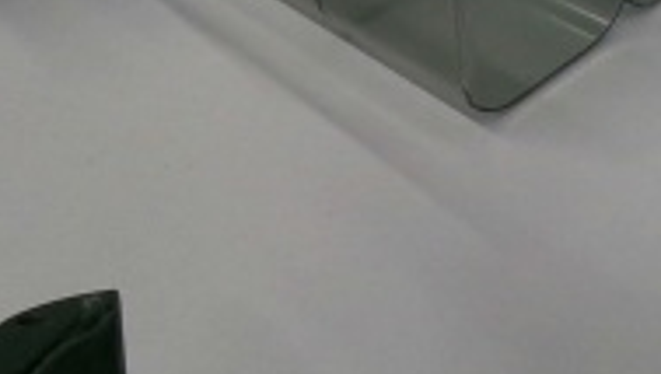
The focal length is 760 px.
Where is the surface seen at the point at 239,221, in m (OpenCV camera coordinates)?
(-0.022, 0.009, 0.188)

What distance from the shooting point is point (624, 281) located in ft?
0.505

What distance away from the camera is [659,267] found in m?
0.155

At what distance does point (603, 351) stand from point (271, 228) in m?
0.082

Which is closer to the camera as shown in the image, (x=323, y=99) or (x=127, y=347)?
(x=127, y=347)

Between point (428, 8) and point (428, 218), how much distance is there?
0.055 m

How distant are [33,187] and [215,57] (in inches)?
2.55

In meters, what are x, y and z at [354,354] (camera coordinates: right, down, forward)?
(0.005, 0.035, 0.155)

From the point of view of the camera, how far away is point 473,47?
0.192m

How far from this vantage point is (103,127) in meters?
0.225

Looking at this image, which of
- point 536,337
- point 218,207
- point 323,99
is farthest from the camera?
point 323,99

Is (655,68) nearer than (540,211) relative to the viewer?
No

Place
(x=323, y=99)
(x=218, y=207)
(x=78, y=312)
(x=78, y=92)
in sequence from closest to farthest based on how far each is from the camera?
(x=78, y=312)
(x=218, y=207)
(x=323, y=99)
(x=78, y=92)

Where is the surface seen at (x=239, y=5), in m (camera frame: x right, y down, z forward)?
(-0.028, -0.058, 0.256)

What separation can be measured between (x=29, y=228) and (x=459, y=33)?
4.70 inches

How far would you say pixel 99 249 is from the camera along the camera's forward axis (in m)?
0.192

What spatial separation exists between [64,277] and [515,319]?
107mm

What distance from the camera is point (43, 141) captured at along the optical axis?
22.6 cm

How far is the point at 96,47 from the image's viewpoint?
25.5 centimetres

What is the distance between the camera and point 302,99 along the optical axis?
216 millimetres

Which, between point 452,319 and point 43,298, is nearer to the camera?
point 452,319

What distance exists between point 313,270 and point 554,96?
8.0 cm

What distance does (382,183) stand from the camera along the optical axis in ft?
0.616
